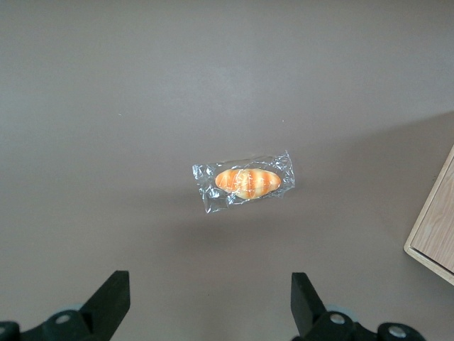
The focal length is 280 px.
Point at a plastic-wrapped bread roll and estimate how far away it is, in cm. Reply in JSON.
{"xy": [245, 182], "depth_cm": 54.4}
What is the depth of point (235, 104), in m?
0.550
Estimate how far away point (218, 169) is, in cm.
56.4
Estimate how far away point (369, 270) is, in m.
0.612
